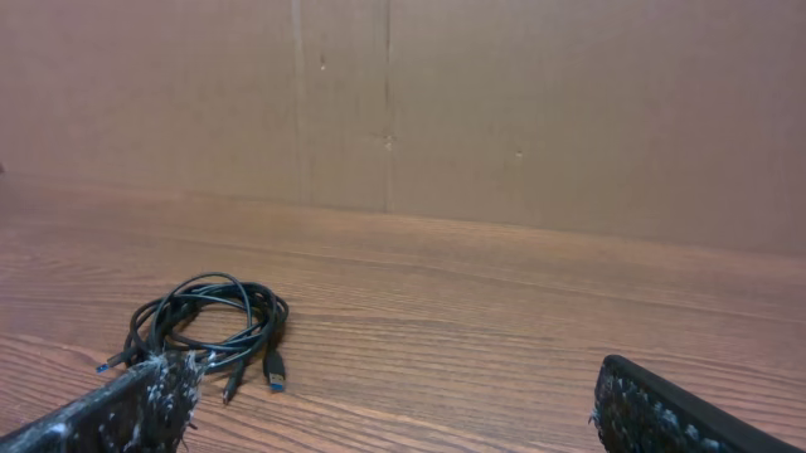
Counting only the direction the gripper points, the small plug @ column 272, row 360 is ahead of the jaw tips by 195 mm.
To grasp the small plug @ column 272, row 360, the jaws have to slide left.
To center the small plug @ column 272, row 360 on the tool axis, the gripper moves 109 mm left and 179 mm down.
